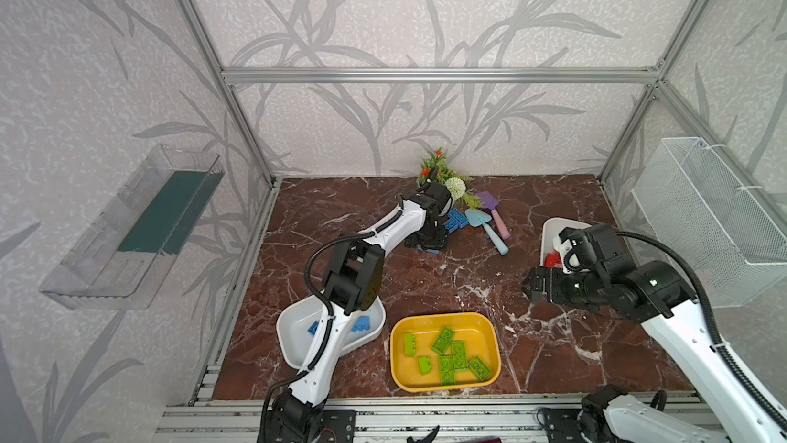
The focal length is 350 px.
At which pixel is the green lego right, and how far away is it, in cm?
(442, 340), 85.2 cm
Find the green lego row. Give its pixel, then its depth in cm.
(425, 365), 81.0 cm
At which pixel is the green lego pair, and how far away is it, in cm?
(458, 361), 81.9 cm
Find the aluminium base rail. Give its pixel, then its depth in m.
(384, 426), 0.765 m
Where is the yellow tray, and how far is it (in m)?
(430, 351), 0.846 m
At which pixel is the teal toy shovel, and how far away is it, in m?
(476, 218), 1.090 m
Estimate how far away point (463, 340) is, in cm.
86.8
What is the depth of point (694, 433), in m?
0.505
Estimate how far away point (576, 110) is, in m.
1.076
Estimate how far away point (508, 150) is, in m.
1.191
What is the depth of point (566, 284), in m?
0.624
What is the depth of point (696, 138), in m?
0.811
